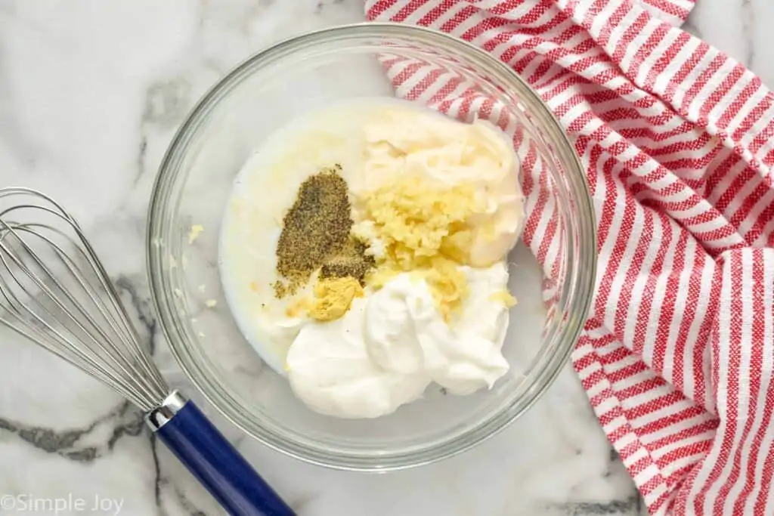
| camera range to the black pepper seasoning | 62.7 cm |
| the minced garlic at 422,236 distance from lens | 61.0 cm |
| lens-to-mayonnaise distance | 62.1 cm |
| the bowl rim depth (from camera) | 62.9 cm |
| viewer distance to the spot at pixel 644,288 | 64.3 cm |
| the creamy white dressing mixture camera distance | 60.2 cm |
